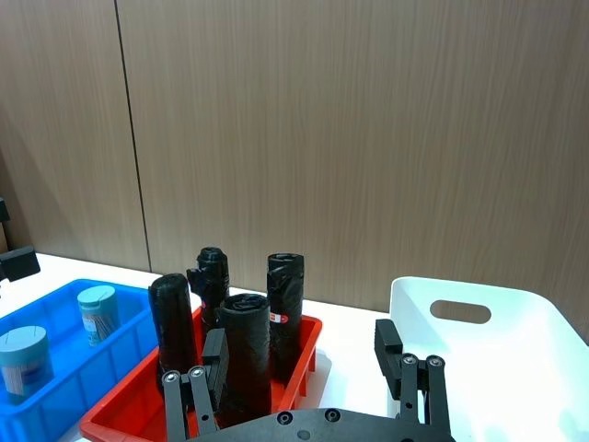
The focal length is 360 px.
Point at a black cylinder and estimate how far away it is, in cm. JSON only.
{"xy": [285, 266], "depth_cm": 42.6}
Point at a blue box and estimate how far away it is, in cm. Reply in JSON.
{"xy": [86, 370], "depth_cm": 40.1}
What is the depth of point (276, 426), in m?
0.10
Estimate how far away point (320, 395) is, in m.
0.45
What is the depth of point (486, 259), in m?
0.55
